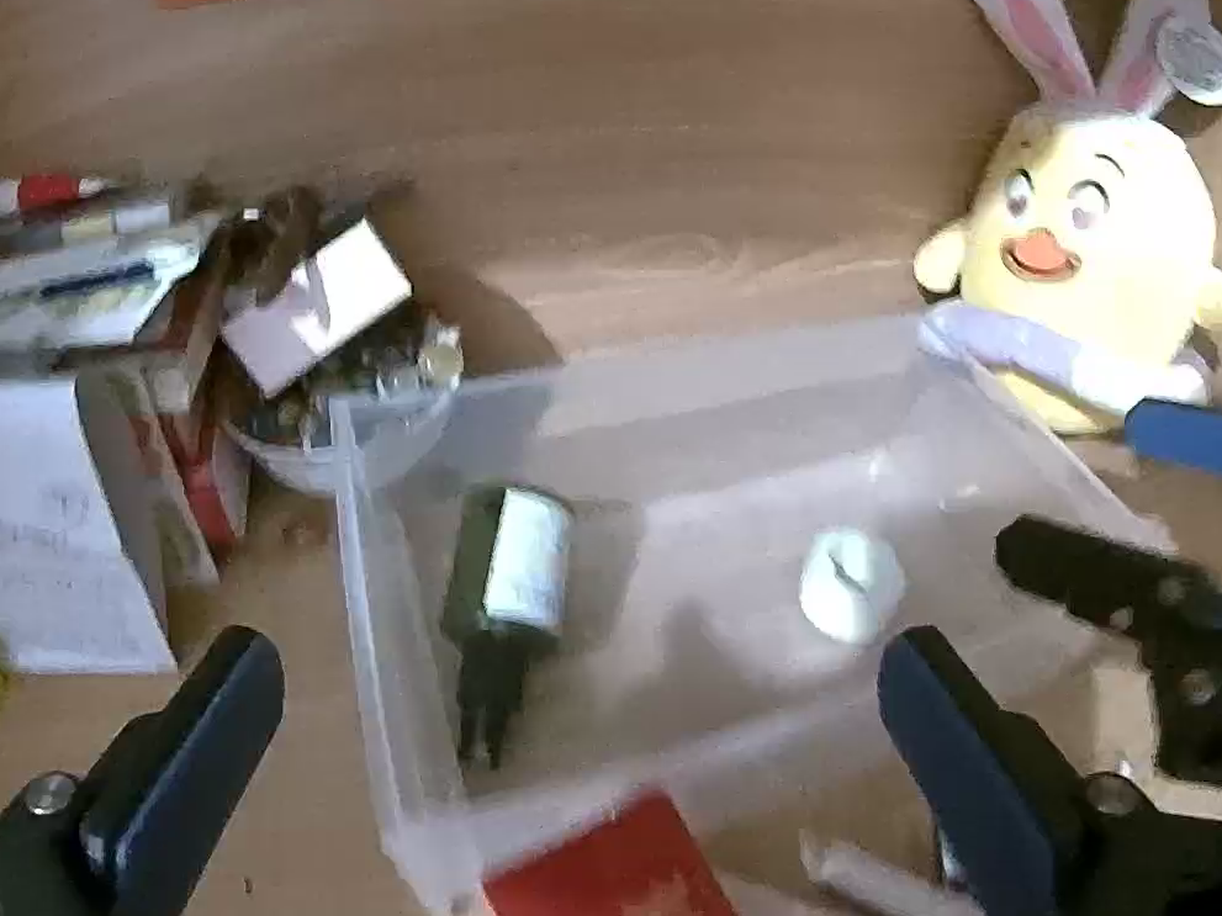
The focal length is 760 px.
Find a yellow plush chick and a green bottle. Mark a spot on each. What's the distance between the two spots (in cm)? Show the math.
Yellow plush chick: at (1085, 236), depth ≈ 30.0 cm
Green bottle: at (509, 564), depth ≈ 24.0 cm
Offset across the image ≈ 29.9 cm
Depth offset = 30.0 - 24.0 = 6.0 cm
Straight-line distance = √(offset across the image² + depth offset²) = √(29.9² + 6.0²) = 30.5 cm
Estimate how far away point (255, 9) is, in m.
0.262
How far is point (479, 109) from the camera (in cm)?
31.9
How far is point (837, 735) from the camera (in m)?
0.184
